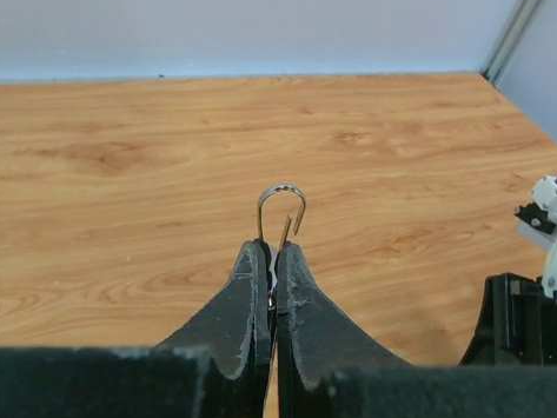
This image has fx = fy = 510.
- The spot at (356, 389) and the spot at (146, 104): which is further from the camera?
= spot at (146, 104)
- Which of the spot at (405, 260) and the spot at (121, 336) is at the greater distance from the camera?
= spot at (405, 260)
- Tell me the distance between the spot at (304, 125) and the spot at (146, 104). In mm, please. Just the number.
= 207
